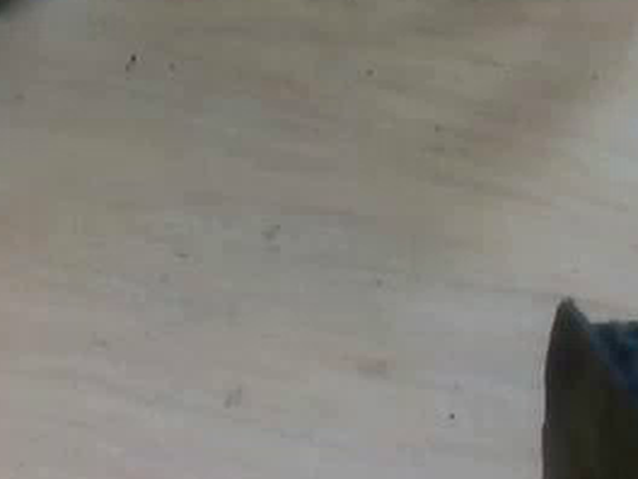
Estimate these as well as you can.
**Question:** For this image, determine the depth of the wooden table @ (235,214). Tell me briefly.
**Answer:** Close to 31.9 cm.

**Question:** For this image, determine the depth of point (412,170). Tell me briefly.
**Answer:** Close to 32.1 cm.

**Question:** For this image, determine the depth of point (90,35). Tell me briefly.
**Answer:** Close to 34.6 cm.

**Question:** For this image, determine the depth of point (61,260). Tell me briefly.
**Answer:** Close to 31.8 cm.

**Question:** For this image, determine the depth of point (1,458). Tell me briefly.
**Answer:** Close to 29.7 cm.

**Question:** For this image, determine the depth of point (279,335). Tell me briefly.
**Answer:** Close to 30.5 cm.

